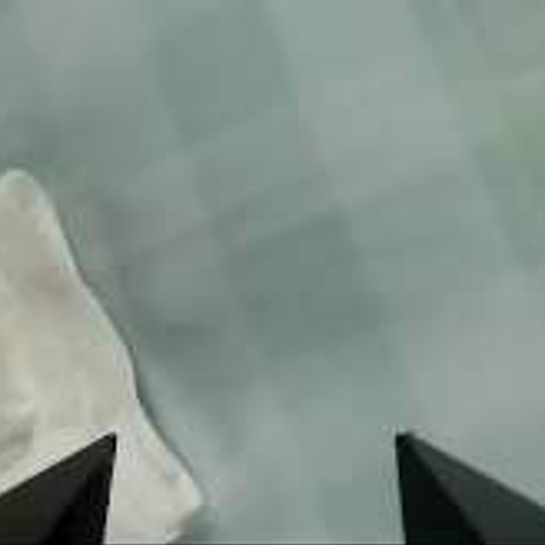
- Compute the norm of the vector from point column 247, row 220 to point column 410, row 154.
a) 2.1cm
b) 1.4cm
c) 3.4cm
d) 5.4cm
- d) 5.4cm
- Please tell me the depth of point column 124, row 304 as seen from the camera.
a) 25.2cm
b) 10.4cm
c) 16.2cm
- a) 25.2cm
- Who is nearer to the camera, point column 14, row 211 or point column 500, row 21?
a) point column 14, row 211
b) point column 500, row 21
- b) point column 500, row 21
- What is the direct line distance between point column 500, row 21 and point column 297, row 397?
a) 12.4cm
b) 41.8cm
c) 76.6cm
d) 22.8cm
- a) 12.4cm
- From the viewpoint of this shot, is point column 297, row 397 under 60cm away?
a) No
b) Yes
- b) Yes
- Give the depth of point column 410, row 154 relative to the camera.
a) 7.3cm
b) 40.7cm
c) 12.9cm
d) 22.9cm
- d) 22.9cm
